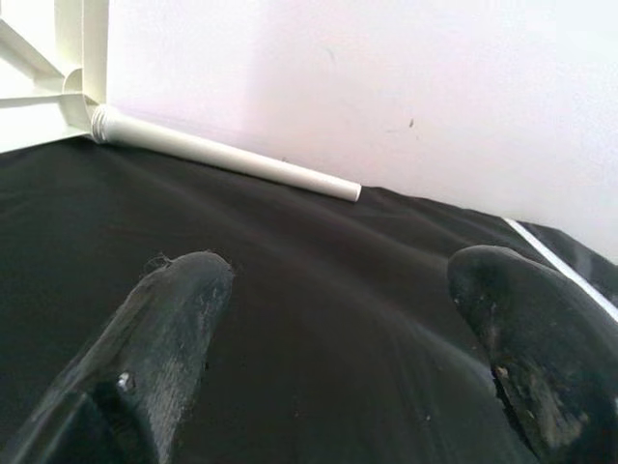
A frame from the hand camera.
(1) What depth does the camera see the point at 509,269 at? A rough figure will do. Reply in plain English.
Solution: Looks like 3 inches.
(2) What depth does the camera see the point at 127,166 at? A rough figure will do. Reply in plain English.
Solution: Looks like 18 inches.
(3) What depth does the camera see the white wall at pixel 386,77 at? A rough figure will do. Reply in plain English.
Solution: Looks like 24 inches.
